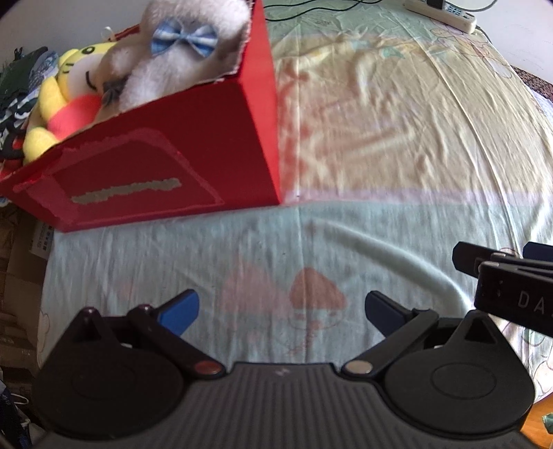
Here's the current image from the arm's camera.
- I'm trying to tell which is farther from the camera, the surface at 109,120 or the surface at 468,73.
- the surface at 468,73
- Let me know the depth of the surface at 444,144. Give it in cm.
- 22.0 centimeters
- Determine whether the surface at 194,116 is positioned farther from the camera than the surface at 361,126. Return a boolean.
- false
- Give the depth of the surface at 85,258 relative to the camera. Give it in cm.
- 22.2 centimeters
